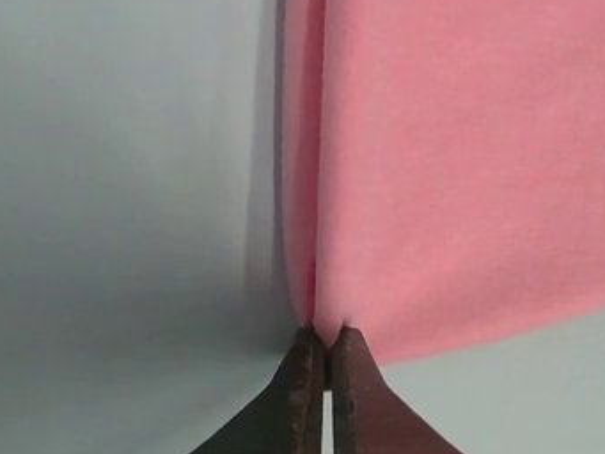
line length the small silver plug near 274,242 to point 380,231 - Not in view
